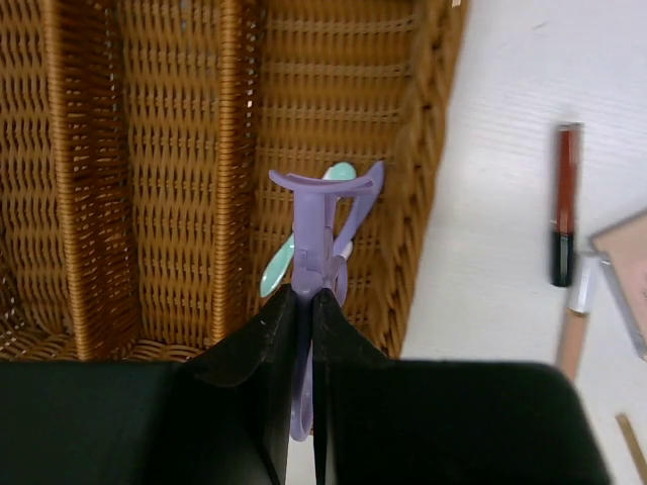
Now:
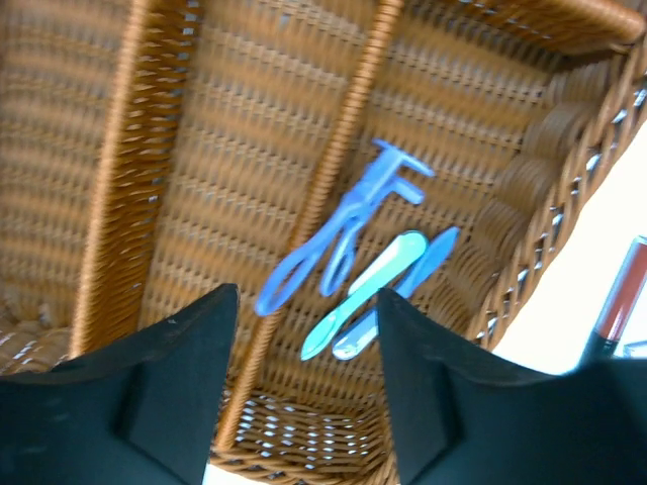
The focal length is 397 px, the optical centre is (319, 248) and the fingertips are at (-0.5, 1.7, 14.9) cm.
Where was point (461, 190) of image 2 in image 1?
[370, 126]
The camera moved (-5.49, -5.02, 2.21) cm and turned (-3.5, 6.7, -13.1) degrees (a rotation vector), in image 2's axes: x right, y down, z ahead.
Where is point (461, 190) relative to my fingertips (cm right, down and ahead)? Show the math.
Match in image 1: (370, 126)
Lens distortion: small
Corrected for the turn = (370, 126) rotated by (3.5, -6.7, 13.1) degrees = (353, 110)
Shift in x = 353 - 461 = -108 px
Pixels from centre = 353 - 319 = 34 px
Depth = (focal length * move right - pixels from centre * move ahead) / shift = (397 * (-5.49) - 34 * 2.21) / (-108) = (-2179.53 - 75.14) / (-108) = -2254.67 / (-108) = 20.9 cm
Right of the camera = (x - centre x) * depth / focal length = (461 - 319) * 20.9 / 397 = 7.5 cm
Down from the camera = (y - centre y) * depth / focal length = (190 - 248) * 20.9 / 397 = -3.1 cm
From the fingertips = (right, down, depth) - fingertips = (7.5, -3.1, 20.9) - (-0.5, 1.7, 14.9) = (8.0, -4.8, 6.0) cm
If I closed now, would that point be between the fingertips? no
